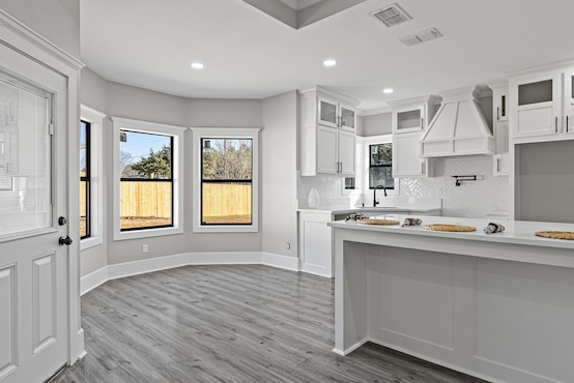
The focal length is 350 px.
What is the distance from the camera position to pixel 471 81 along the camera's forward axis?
4813mm

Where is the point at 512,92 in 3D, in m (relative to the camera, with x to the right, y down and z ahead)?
(2.94, -1.29, 4.45)

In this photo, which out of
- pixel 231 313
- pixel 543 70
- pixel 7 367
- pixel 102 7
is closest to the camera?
pixel 7 367

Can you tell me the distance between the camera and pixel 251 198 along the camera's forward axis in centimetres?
579

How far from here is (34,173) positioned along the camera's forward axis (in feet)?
7.20

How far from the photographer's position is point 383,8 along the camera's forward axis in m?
2.85

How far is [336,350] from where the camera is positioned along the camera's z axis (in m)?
2.62

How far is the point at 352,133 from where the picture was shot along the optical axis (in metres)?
5.91

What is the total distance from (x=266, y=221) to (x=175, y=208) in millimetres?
1483

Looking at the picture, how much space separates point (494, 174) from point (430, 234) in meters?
3.51

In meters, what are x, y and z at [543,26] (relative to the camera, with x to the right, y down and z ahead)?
(2.37, -1.53, 3.14)

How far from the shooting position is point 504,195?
5.18m

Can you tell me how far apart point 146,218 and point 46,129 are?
320cm

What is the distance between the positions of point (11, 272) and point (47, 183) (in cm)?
60

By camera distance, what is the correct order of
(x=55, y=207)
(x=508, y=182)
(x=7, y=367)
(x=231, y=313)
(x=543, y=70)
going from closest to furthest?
(x=7, y=367)
(x=55, y=207)
(x=231, y=313)
(x=543, y=70)
(x=508, y=182)

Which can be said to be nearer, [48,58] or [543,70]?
[48,58]

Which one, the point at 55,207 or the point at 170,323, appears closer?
the point at 55,207

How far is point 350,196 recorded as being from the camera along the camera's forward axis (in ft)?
22.0

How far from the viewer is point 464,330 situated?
2.29 m

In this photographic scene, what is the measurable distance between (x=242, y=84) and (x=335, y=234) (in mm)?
3086

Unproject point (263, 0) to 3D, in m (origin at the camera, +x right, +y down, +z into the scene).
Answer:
(-0.20, -1.63, 2.95)

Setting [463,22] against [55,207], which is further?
[463,22]

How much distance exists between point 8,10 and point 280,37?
2.17m
